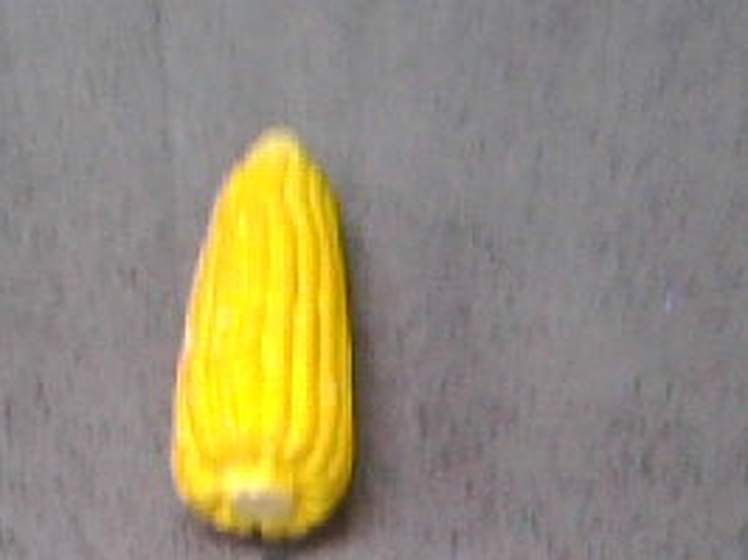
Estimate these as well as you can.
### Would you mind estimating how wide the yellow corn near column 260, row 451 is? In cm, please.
4.9 cm

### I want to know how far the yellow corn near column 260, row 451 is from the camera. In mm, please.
370 mm

